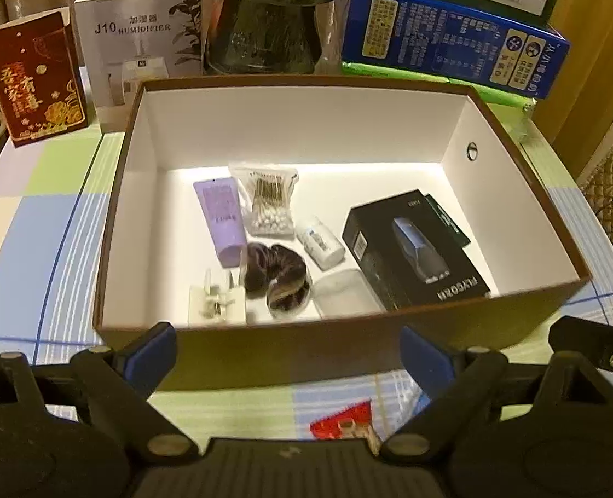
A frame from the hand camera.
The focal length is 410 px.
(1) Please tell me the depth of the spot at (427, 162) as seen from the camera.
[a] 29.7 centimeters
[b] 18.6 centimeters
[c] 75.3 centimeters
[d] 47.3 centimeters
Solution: d
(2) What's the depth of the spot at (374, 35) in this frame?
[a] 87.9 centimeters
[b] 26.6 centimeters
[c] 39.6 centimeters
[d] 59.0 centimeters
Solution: c
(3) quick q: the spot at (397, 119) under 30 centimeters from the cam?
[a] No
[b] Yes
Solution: a
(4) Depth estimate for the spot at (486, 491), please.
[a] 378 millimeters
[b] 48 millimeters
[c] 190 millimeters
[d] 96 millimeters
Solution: b
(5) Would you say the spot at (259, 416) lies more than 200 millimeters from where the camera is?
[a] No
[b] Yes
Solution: b
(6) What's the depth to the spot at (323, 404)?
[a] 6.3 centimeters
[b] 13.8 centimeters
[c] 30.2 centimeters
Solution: c
